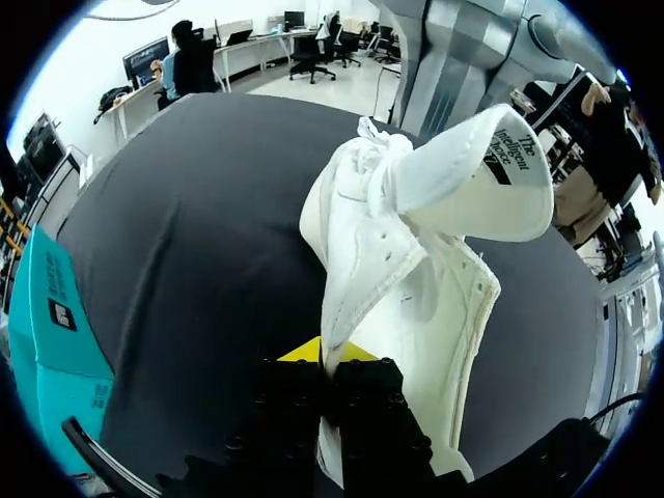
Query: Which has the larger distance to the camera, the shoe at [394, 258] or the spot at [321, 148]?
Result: spot at [321, 148]
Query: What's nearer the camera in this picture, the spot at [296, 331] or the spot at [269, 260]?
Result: spot at [296, 331]
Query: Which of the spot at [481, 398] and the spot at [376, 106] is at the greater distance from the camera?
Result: spot at [376, 106]
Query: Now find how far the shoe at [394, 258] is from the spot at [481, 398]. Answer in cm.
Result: 24.9
